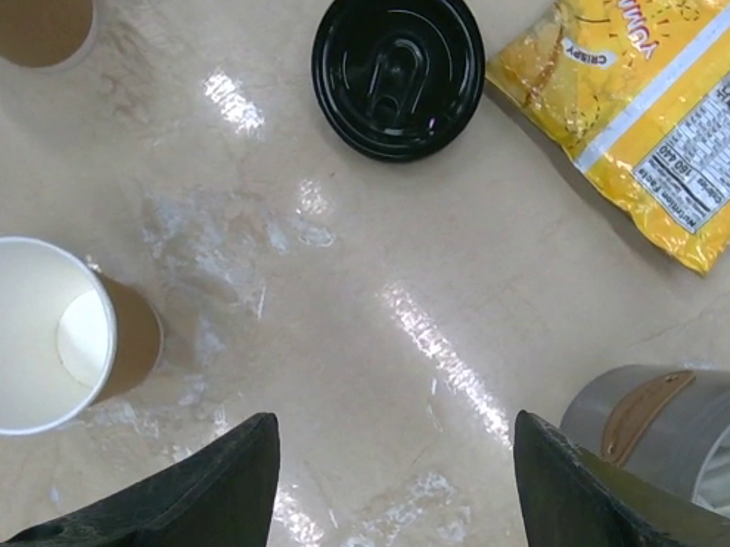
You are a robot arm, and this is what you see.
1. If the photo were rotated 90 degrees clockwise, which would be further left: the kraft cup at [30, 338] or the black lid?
the kraft cup
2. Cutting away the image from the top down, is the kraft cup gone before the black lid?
no
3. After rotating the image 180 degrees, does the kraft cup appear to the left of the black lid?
no
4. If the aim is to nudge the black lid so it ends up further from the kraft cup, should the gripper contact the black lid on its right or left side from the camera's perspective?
left
